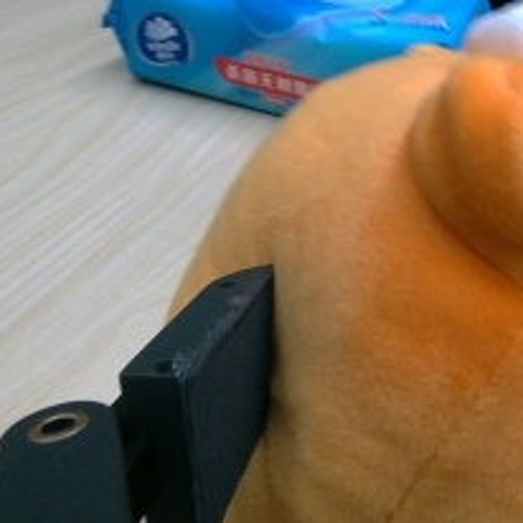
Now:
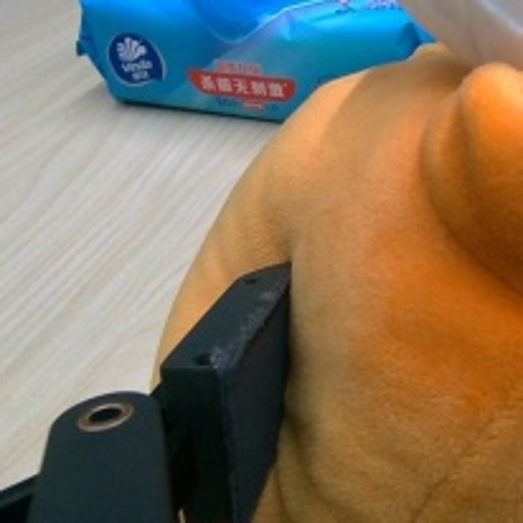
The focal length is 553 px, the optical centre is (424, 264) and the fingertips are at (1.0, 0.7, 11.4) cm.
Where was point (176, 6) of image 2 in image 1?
out of view
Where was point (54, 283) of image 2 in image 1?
[64, 246]
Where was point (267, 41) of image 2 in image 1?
[301, 41]
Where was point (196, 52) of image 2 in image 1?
[227, 41]
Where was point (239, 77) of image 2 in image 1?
[266, 71]
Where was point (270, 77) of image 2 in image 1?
[297, 75]
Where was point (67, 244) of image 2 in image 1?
[78, 210]
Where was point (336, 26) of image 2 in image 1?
[370, 36]
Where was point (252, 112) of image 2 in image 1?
[271, 107]
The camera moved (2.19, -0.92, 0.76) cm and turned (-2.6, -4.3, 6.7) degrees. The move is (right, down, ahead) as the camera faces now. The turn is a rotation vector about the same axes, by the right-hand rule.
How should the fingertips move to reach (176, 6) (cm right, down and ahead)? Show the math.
Match in image 1: out of view, so can't triangulate
Depth by eye: about 27.8 cm
Right of the camera: about -12.6 cm
Down from the camera: about -13.1 cm
Offset = (right, down, depth) - fingertips = (-12.6, -13.1, 27.8) - (1.0, 0.7, 11.4) = (-13.6, -13.8, 16.4) cm
Between the fingers? no
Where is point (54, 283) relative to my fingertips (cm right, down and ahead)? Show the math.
Match in image 1: (64, 246)
Lens distortion: small
Without the rotation = (64, 246) rotated by (2.6, 4.3, -6.7) degrees = (119, 260)
Parallax in x = 119 - 54 = 65 px
Pixels from centre = 119 - 424 = -305 px
Depth = (focal length * move right - pixels from centre * move ahead) / parallax = (553 * 2.19 - (-305) * 0.76) / 65 = (1211.07 - (-231.8)) / 65 = 1442.87 / 65 = 22.2 cm
Right of the camera: about -15.0 cm
Down from the camera: about 0.8 cm
Offset = (right, down, depth) - fingertips = (-15.0, 0.8, 22.2) - (1.0, 0.7, 11.4) = (-16.0, 0.1, 10.8) cm
Between the fingers? no
